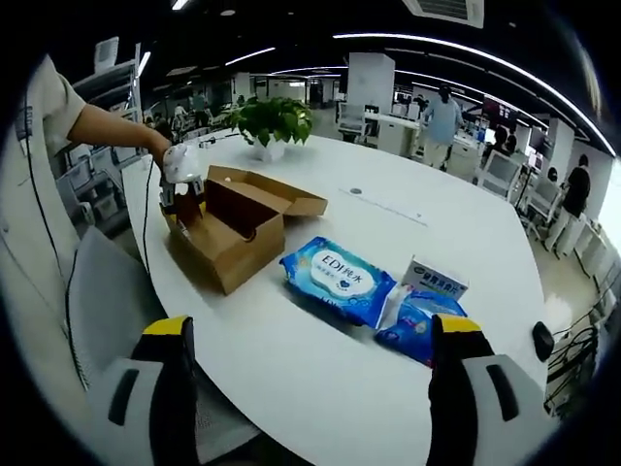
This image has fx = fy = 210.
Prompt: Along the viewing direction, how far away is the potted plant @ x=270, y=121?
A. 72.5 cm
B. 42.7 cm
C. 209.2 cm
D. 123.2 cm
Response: A

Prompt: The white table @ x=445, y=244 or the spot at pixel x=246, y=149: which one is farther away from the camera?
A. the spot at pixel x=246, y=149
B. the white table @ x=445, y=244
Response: A

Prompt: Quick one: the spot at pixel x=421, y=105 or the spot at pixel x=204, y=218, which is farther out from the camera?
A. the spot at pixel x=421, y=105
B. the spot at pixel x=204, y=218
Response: A

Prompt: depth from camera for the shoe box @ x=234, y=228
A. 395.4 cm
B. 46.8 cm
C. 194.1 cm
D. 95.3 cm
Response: B

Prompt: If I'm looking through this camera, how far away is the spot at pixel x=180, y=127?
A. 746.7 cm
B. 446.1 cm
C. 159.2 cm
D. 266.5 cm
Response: B

